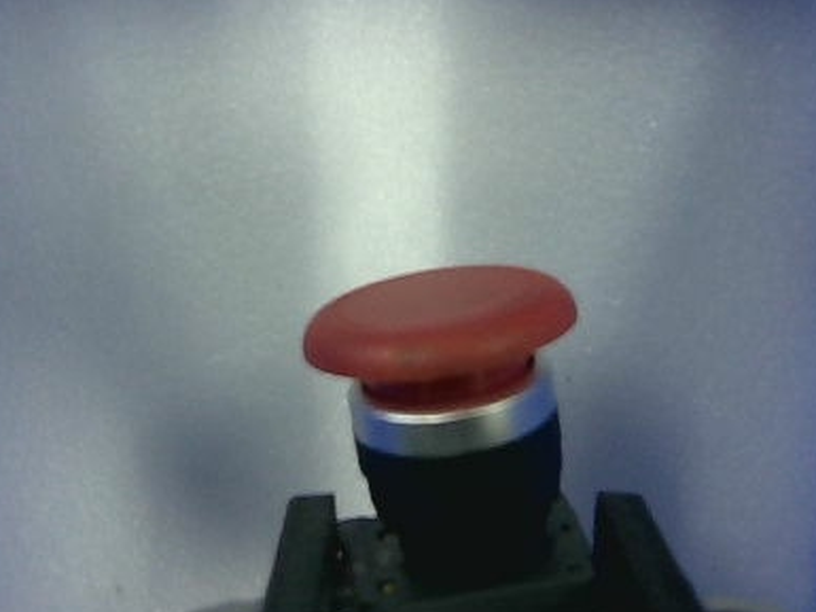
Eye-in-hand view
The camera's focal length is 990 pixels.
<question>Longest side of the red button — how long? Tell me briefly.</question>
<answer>41mm end to end.</answer>
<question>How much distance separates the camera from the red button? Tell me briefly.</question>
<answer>I'd estimate 141mm.</answer>
